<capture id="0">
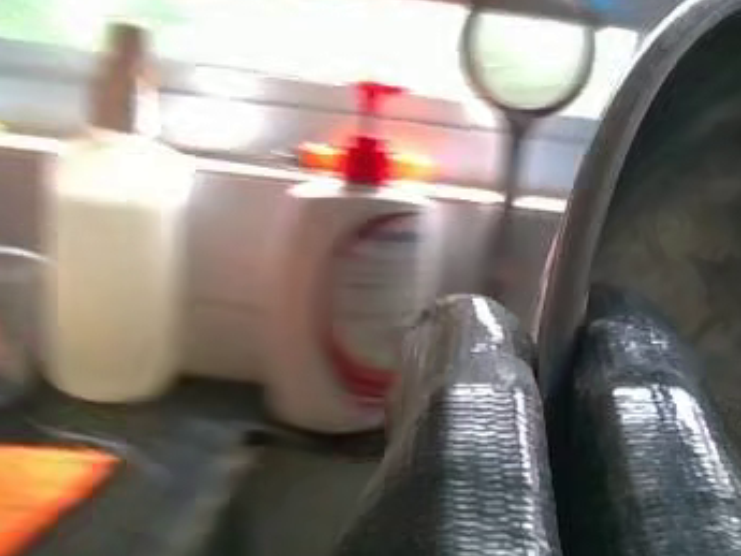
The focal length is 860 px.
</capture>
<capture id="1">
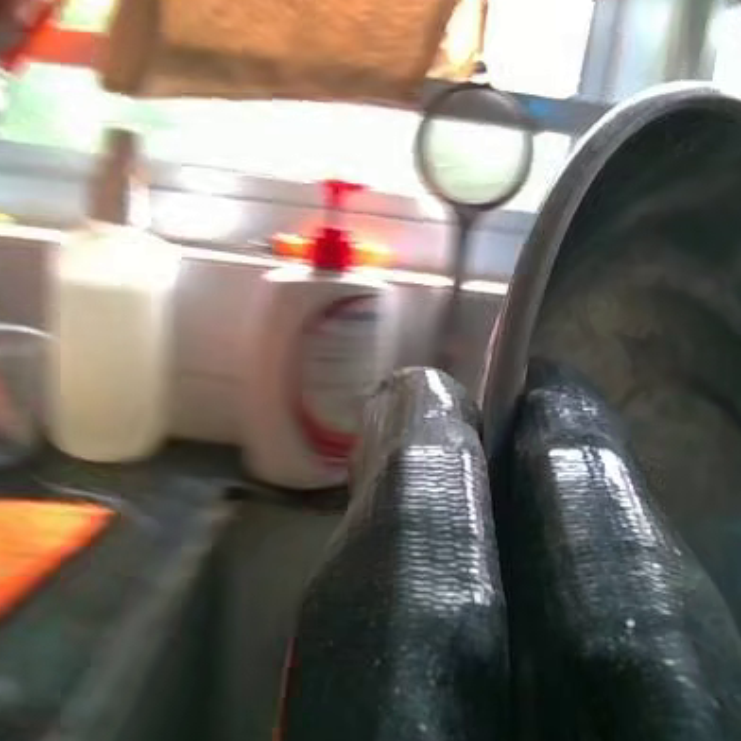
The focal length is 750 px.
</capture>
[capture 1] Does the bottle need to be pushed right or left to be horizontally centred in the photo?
right

